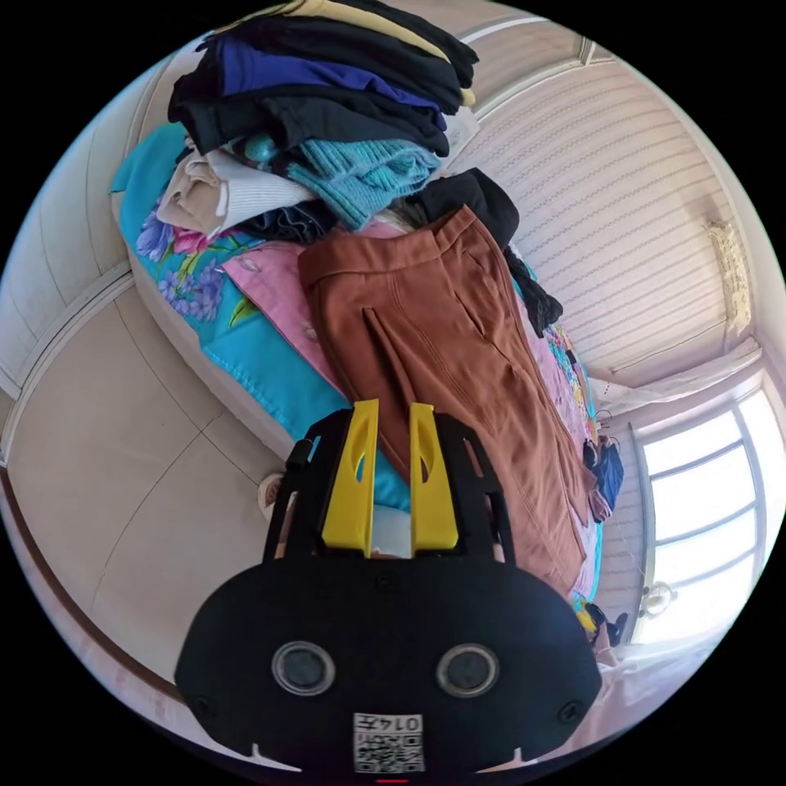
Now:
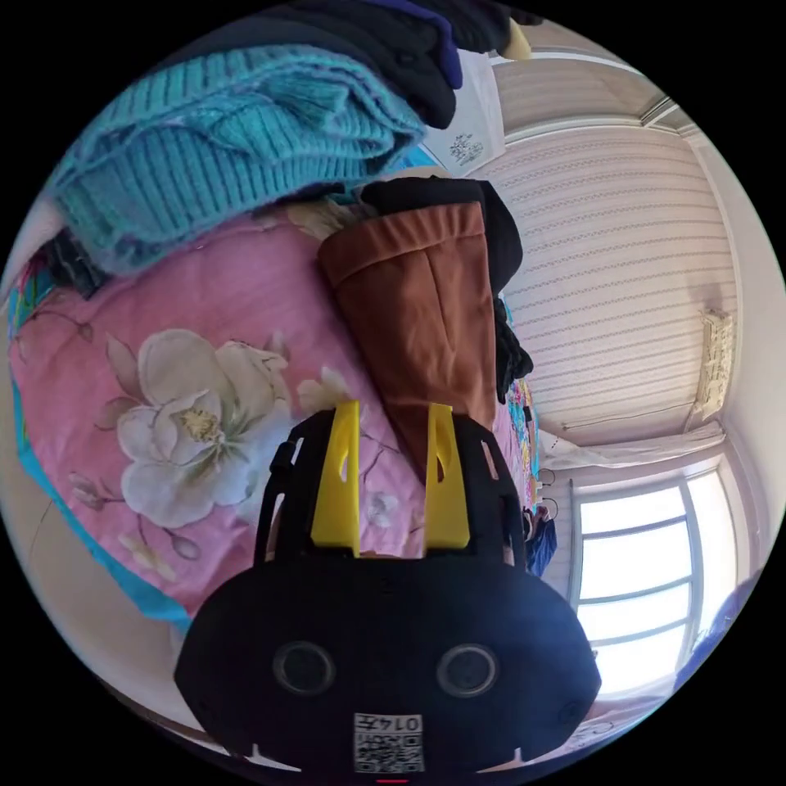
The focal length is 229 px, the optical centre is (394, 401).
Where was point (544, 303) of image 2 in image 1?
[561, 254]
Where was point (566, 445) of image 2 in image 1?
[619, 389]
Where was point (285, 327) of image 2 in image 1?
hidden
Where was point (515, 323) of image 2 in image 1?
[540, 279]
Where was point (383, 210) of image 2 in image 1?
[424, 207]
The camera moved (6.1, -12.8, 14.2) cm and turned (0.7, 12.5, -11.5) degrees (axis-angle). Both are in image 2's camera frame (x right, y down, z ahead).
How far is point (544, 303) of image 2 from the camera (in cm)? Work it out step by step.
In image 1: (561, 254)
Lens distortion: too large to triangulate
Depth ≈ 134.5 cm
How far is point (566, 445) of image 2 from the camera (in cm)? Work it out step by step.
In image 1: (619, 389)
Lens distortion: too large to triangulate
Depth ≈ 175.2 cm
